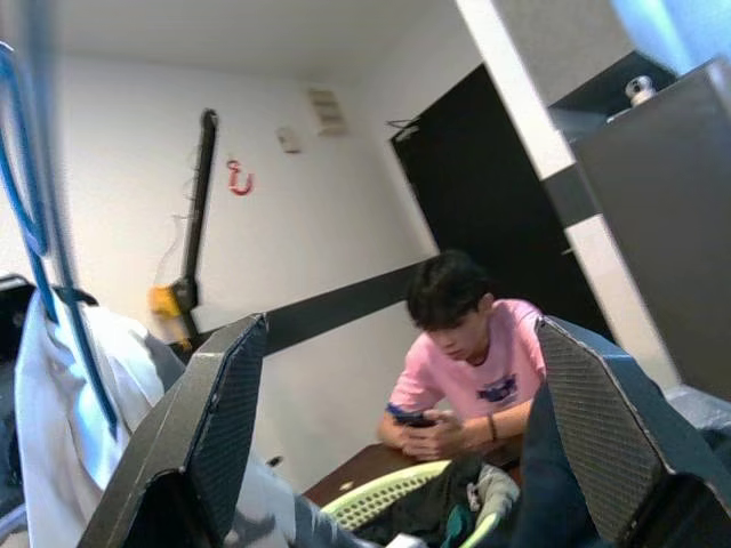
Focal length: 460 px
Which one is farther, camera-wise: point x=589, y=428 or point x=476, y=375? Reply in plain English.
I'd go with point x=476, y=375.
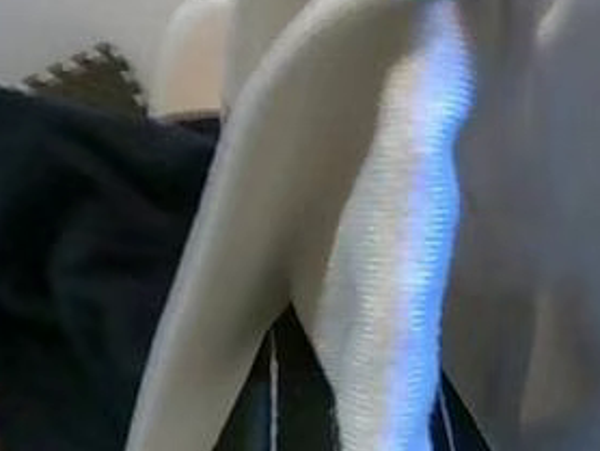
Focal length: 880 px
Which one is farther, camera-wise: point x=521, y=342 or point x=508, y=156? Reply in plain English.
I'd go with point x=521, y=342.
